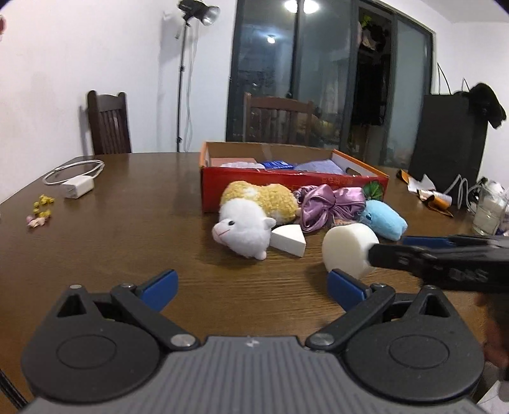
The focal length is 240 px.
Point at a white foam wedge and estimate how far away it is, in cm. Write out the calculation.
Pixel: (288, 239)
Edge pixels: (284, 252), (294, 224)
Span in the image = √((294 − 284)² + (252 − 224)²) = 30 px
Physical span ≈ 3.6 cm
Distance from the camera = focal length × physical span ÷ span in the image = 240 × 3.6 ÷ 30 = 28.8 cm
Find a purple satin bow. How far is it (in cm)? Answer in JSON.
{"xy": [327, 203], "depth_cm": 31.9}
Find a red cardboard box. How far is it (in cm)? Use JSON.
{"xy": [212, 186], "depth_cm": 33.5}
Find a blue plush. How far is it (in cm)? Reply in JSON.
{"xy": [385, 219], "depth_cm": 31.0}
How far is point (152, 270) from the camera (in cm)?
22.4
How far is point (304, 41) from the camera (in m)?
1.734
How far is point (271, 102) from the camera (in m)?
1.240
